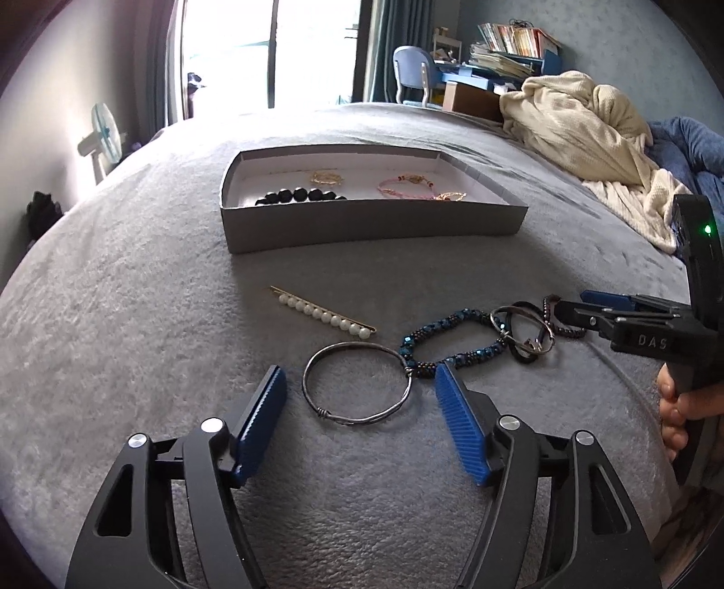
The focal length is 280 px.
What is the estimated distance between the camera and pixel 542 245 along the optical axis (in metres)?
0.26

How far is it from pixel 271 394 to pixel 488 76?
5.746ft

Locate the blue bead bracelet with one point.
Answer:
[453, 338]

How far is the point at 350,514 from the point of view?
0.242ft

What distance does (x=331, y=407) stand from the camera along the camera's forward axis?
0.361 feet

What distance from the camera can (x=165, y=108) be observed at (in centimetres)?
142.3

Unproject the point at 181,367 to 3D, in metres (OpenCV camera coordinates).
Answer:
(-0.088, 0.033, 0.113)

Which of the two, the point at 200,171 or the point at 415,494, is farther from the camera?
the point at 200,171

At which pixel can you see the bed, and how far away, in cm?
(136,317), 13.0 cm

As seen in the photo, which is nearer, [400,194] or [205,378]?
[205,378]

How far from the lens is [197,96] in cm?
182.6

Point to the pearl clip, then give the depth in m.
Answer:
(324, 315), 0.148 m

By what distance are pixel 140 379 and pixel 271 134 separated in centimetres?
57.1

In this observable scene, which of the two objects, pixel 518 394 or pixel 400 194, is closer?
pixel 518 394

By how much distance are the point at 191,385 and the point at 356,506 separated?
0.288 ft

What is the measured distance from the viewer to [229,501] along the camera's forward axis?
0.152 feet

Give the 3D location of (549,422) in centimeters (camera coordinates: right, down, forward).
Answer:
(9.0, 5.9, 10.2)

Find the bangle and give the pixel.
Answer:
(358,384)

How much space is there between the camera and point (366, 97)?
80.08 inches

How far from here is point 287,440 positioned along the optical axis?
0.10 m

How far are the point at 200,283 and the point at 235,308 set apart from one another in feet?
0.12

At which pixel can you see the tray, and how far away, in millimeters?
(362, 227), 205 millimeters
